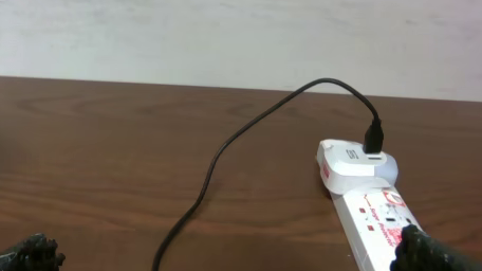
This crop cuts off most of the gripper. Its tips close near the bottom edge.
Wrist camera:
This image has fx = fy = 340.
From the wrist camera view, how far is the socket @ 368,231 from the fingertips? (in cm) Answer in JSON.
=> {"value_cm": 24.7}
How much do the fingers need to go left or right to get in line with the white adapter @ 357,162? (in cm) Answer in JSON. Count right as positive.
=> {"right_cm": 13.6}
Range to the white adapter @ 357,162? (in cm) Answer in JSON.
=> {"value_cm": 33.5}
